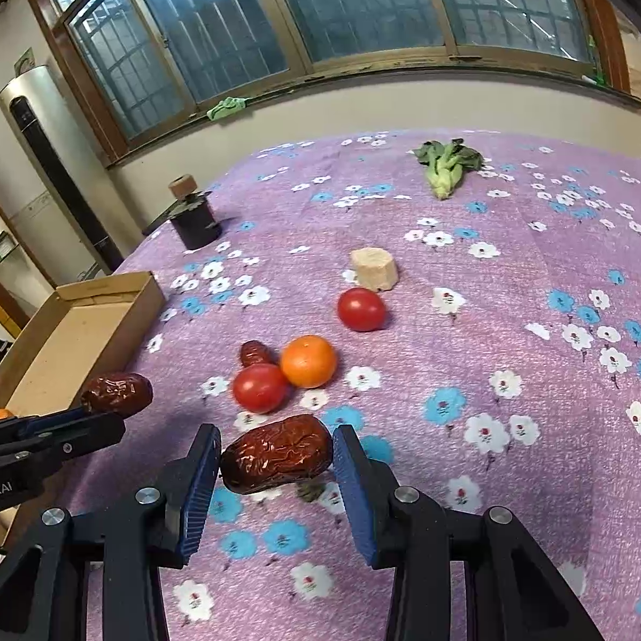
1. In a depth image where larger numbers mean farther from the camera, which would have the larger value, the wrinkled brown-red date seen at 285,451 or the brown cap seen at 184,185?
the brown cap
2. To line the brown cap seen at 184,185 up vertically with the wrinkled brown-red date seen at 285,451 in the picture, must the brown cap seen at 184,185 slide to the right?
yes
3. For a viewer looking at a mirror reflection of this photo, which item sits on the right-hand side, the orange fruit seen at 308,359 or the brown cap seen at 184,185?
the brown cap
